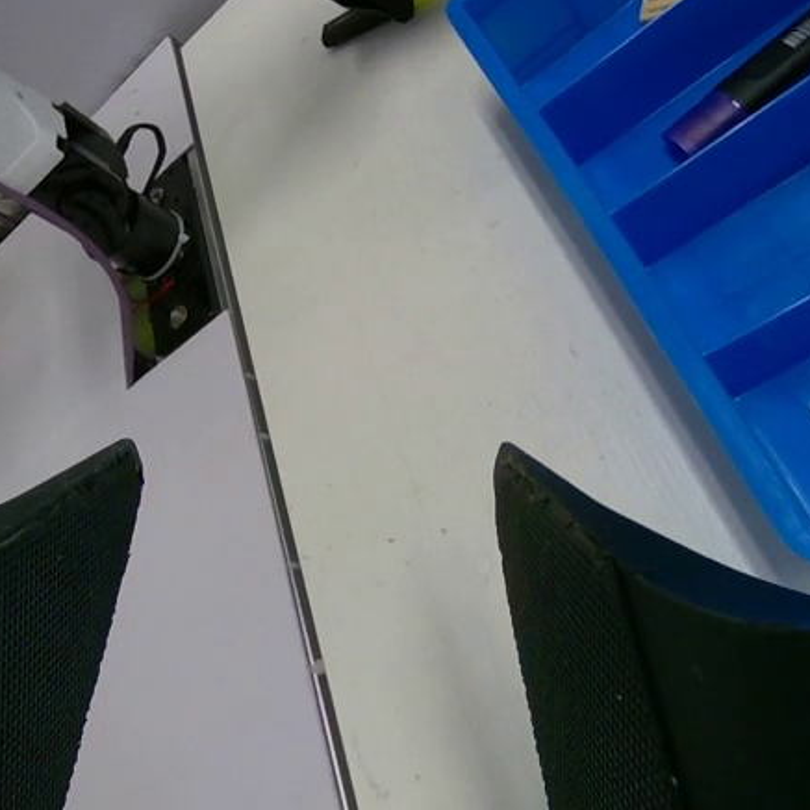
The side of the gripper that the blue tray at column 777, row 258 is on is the right.
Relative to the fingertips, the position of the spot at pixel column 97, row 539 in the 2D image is lower.
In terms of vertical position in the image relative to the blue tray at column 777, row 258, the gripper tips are further down.
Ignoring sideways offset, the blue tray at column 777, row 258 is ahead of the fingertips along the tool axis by 174 mm.
